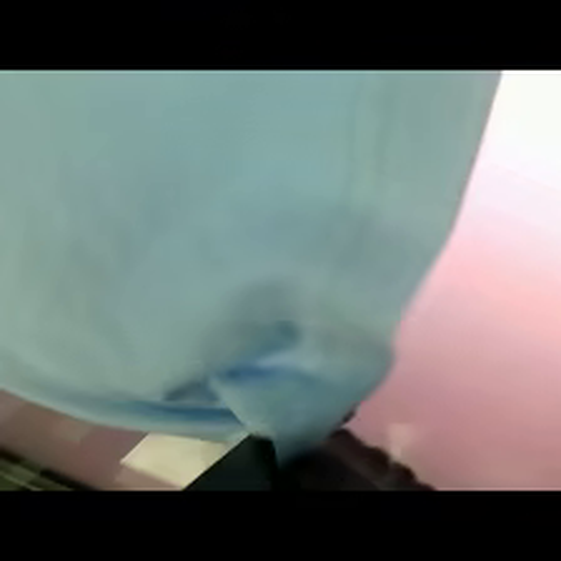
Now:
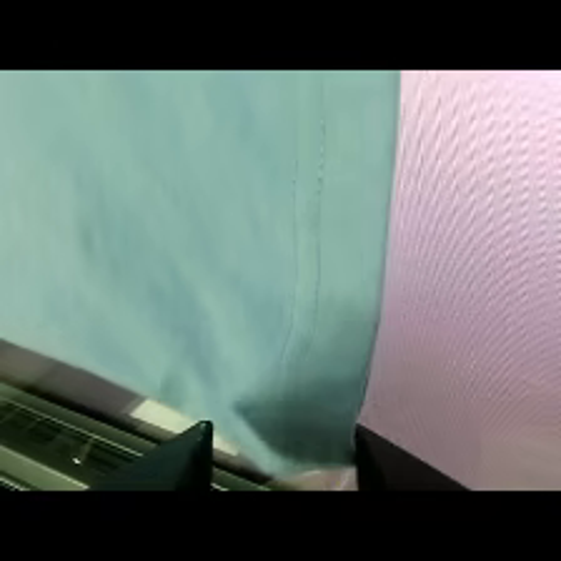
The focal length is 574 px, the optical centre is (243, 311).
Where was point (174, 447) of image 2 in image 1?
on the gripper
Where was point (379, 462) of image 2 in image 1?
on the gripper
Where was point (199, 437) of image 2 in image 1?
on the gripper
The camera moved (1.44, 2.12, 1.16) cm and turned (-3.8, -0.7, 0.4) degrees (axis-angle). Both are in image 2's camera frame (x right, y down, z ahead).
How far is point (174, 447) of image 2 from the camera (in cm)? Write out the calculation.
In image 1: it moves with the camera, so can't triangulate
Estimated depth ≈ 16.6 cm
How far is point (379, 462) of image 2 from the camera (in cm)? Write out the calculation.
In image 1: it moves with the camera, so can't triangulate
Estimated depth ≈ 15.7 cm
